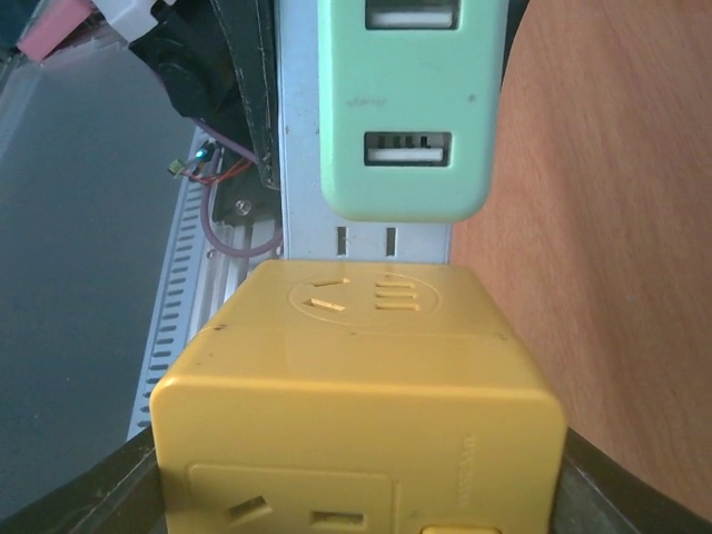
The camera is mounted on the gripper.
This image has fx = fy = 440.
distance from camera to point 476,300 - 8.8 centimeters.
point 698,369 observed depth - 23.5 centimeters.
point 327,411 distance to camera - 6.0 centimeters.
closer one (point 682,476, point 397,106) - Point 397,106.
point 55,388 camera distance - 38.6 centimeters.
